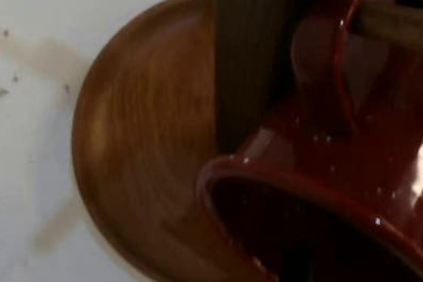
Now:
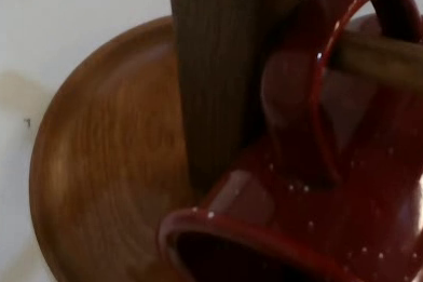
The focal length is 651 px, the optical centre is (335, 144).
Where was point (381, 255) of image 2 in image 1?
[393, 195]
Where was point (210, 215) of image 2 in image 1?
[246, 161]
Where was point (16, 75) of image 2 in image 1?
[56, 44]
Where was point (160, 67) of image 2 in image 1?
[187, 38]
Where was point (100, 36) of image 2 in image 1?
[132, 8]
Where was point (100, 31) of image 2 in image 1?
[132, 4]
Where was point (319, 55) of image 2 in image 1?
[342, 22]
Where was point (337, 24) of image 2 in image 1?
out of view
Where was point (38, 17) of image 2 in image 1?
out of view
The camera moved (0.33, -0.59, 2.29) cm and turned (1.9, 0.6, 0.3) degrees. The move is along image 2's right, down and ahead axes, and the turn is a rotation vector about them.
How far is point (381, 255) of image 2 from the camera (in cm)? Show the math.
Match in image 1: (393, 195)
Lens distortion: small
Corrected for the turn = (393, 195) rotated by (-1.9, -0.6, -0.3) degrees = (387, 216)
Disparity in y = 216 - 255 = -39 px
Pixels from centre = 216 - 144 = 72 px
Depth = (focal length × move down - pixels from centre × move ahead) / disparity = (651 × (-0.59) - 72 × 2.29) / (-39) = (-384.09 - 164.88) / (-39) = -548.97 / (-39) = 14.1 cm
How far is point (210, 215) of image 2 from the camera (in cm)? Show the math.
Match in image 1: (246, 161)
Lens distortion: small
Corrected for the turn = (246, 161) rotated by (-1.9, -0.6, -0.3) degrees = (239, 183)
Disparity in y = 183 - 215 = -32 px
Pixels from centre = 183 - 144 = 39 px
Depth = (focal length × move down - pixels from centre × move ahead) / disparity = (651 × (-0.59) - 39 × 2.29) / (-32) = (-384.09 - 89.31) / (-32) = -473.4 / (-32) = 14.8 cm
